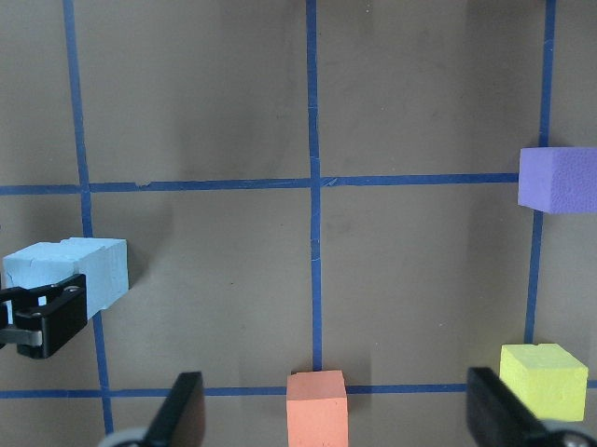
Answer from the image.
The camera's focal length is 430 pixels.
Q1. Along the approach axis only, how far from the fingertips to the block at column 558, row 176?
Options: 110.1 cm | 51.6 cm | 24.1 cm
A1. 24.1 cm

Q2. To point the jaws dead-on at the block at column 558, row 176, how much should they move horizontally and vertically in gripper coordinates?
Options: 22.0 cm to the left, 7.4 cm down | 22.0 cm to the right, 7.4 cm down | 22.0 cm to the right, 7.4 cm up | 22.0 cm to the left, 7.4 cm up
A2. 22.0 cm to the right, 7.4 cm up

